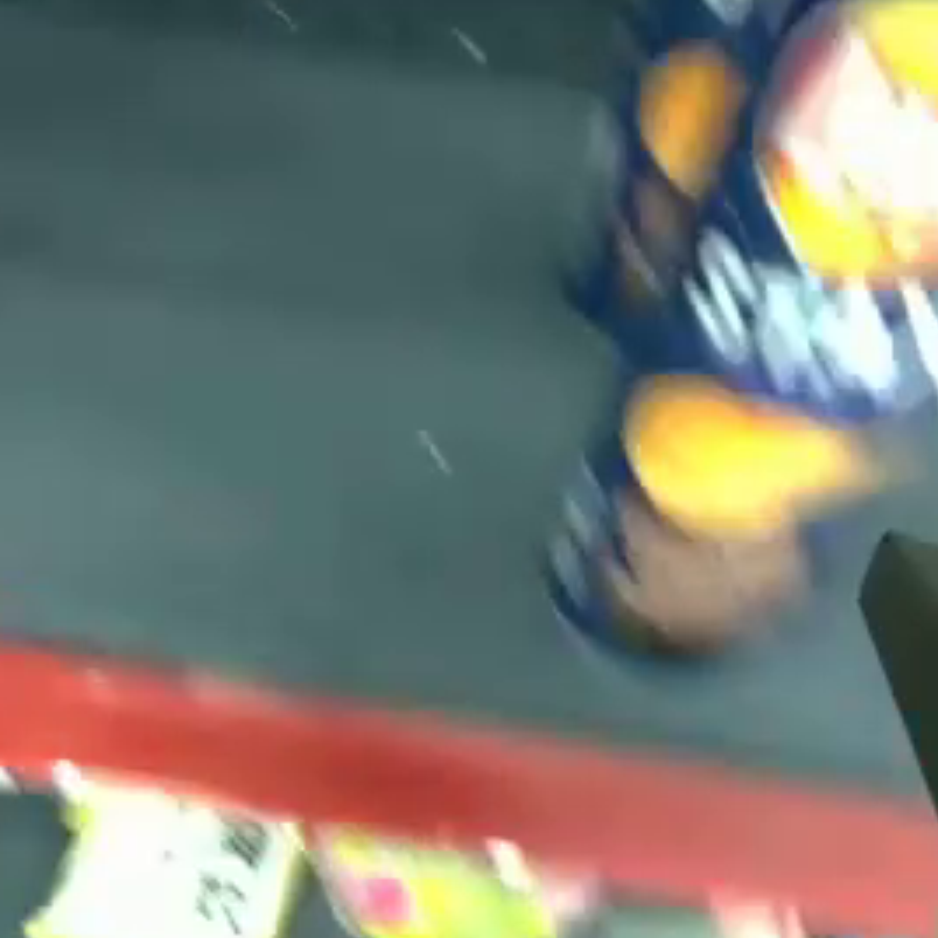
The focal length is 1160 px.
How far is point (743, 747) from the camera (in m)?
0.292
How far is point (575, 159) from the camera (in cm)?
42.5
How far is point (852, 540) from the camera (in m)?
0.327
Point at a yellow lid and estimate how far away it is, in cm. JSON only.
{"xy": [740, 467], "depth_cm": 23.4}
